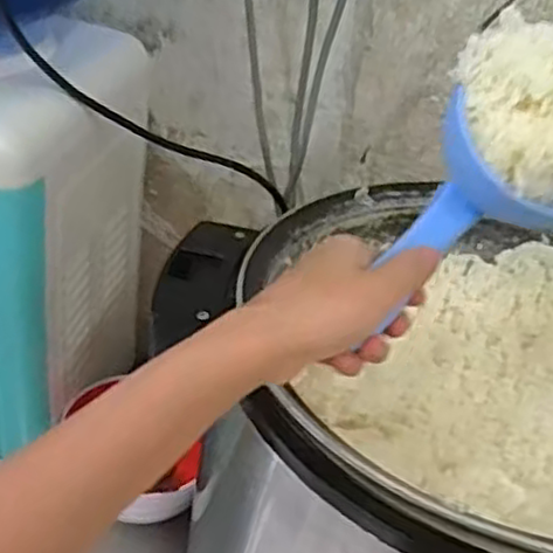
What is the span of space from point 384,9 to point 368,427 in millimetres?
341

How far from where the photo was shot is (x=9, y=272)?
0.56m

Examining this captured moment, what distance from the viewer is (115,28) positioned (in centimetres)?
70.5

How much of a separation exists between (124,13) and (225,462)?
0.41 metres

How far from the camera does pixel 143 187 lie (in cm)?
76.7

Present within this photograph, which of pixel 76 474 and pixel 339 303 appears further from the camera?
pixel 339 303

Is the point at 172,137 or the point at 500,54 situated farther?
the point at 172,137

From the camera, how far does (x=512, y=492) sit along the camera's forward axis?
0.48 meters

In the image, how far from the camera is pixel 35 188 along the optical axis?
1.731 ft

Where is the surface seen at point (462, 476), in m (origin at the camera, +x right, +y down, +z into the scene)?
(0.111, 0.121, 0.489)

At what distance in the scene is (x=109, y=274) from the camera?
0.73 meters

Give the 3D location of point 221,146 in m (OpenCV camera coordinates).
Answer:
(-0.052, -0.120, 0.747)

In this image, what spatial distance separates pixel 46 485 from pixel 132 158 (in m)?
0.47

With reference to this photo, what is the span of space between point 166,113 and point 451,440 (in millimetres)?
392

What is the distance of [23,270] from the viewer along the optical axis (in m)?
0.56

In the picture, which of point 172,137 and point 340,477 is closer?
point 340,477

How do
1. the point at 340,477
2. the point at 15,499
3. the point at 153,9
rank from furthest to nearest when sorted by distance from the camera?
the point at 153,9 > the point at 340,477 > the point at 15,499

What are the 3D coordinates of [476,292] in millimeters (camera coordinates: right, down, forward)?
(151, 14, 632)

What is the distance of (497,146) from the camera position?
0.41 metres

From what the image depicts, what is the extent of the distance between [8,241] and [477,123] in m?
0.32

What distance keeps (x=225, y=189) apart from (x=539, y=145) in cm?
39.5

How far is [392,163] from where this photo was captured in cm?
71.6

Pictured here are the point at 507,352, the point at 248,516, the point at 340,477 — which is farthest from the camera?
the point at 507,352
